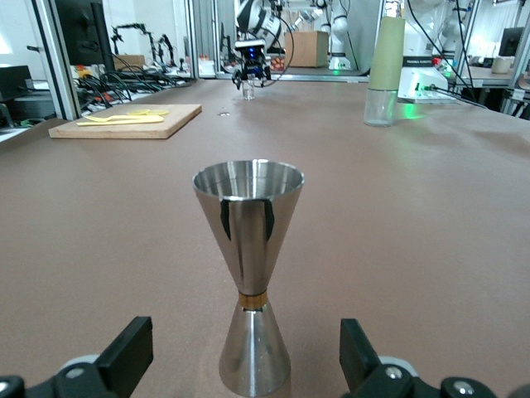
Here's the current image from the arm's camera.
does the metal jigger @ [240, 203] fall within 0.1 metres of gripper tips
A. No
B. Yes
B.
